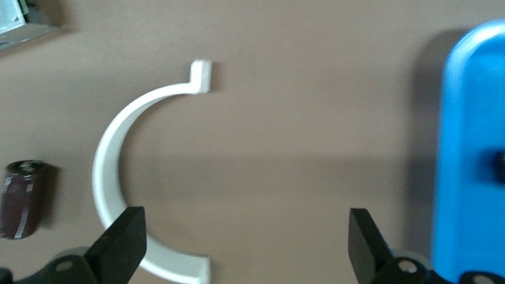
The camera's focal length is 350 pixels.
Operator: To put the blue tray seen at <492, 228> at the image centre by turning the camera, should the camera turn right or left?
Robot: right
Operator: Which way, right or left, should you tell someone standing behind the camera and facing the same way to turn so the blue tray seen at <492, 228> is straight ahead?
Robot: right
